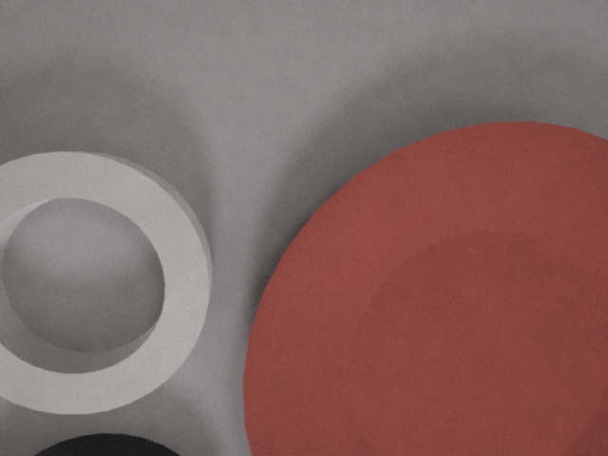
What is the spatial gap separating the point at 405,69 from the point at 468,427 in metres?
0.186

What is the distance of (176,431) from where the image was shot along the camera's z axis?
25.7 cm

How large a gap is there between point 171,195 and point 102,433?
0.414 ft

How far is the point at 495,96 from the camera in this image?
251 millimetres

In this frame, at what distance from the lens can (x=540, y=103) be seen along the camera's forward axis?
0.834ft

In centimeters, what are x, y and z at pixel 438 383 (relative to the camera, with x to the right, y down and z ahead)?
(6.9, 8.0, 26.5)

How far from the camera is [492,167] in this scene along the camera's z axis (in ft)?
0.786

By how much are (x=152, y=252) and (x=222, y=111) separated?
7.3 cm

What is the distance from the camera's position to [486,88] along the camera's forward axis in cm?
25.0

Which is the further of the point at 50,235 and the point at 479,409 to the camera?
the point at 479,409

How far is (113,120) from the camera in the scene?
0.232 meters

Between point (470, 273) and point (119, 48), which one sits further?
point (470, 273)

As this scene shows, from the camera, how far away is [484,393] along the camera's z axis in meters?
0.269

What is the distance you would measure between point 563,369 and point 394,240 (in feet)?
0.390

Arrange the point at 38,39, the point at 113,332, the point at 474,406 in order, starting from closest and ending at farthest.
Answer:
the point at 38,39 < the point at 113,332 < the point at 474,406

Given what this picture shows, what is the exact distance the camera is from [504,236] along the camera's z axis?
0.258 metres

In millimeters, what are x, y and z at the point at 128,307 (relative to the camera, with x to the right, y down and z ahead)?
(-83, 38, 245)
